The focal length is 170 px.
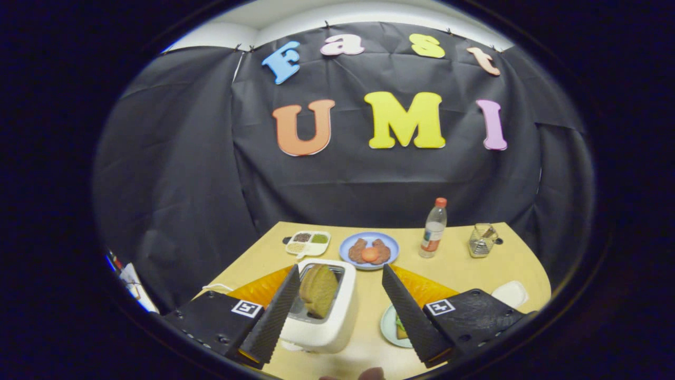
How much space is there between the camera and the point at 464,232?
0.59 m

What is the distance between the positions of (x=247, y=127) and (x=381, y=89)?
0.71 m

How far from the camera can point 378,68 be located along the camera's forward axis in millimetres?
596

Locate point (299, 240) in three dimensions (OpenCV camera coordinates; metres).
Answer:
(-0.171, 0.215, 0.640)

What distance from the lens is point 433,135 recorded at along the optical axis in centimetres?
67.0

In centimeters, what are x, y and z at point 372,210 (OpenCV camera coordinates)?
(14.6, 10.0, 83.7)

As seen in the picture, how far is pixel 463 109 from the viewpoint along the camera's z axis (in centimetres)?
56.8

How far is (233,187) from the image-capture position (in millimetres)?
757

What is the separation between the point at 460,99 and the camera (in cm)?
55.1

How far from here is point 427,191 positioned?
0.75 meters

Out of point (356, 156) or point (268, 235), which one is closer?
point (268, 235)

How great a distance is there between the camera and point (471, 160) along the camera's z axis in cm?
64.5

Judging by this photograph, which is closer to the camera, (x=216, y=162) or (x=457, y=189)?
(x=216, y=162)

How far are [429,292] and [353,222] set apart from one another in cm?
79.7

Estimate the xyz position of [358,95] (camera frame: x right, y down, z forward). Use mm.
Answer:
(77, -534, 677)

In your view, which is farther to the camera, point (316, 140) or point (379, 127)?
point (316, 140)

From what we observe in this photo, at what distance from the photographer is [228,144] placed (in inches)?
27.52

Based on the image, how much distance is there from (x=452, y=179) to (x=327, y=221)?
2.265 ft

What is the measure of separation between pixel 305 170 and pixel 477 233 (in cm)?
80.7

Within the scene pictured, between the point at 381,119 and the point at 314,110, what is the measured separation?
32.8cm

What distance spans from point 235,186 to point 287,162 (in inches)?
12.43
